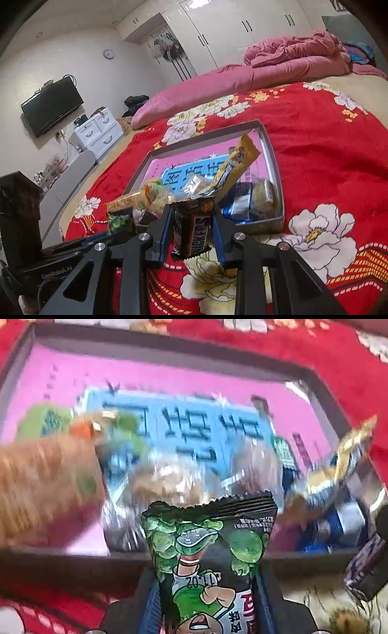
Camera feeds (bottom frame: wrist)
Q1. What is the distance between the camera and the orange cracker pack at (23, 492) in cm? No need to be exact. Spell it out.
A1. fifteen centimetres

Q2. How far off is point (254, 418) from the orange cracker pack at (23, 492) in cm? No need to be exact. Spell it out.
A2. twenty-two centimetres

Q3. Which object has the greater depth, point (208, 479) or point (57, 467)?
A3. point (208, 479)

